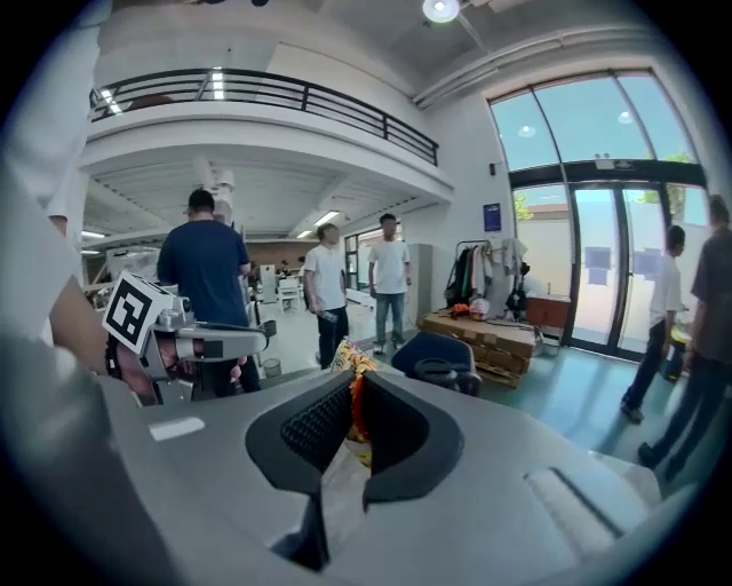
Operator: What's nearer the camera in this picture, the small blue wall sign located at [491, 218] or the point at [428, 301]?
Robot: small blue wall sign located at [491, 218]
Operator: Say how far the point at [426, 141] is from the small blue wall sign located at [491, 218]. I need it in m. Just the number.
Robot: 1.92
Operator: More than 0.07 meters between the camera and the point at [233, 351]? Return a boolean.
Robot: true
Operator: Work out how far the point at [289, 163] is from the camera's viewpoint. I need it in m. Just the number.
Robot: 1.96
